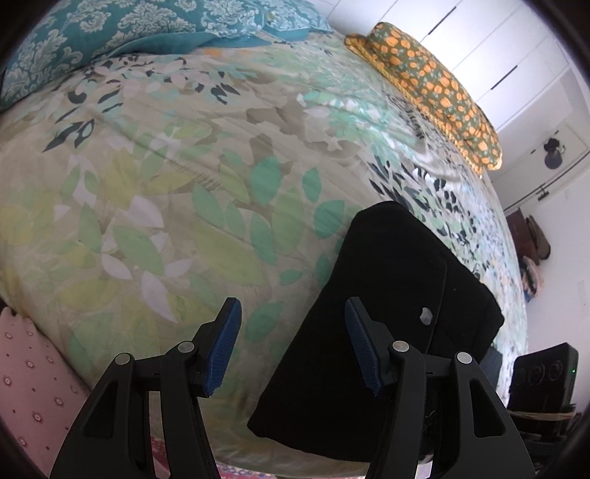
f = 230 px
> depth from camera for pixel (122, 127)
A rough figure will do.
around 157 mm
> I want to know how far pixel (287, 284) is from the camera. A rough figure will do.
around 169 mm
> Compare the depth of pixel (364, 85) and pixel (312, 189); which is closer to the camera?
pixel (312, 189)
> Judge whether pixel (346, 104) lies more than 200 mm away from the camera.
yes
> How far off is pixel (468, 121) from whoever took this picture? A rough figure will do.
around 656 mm
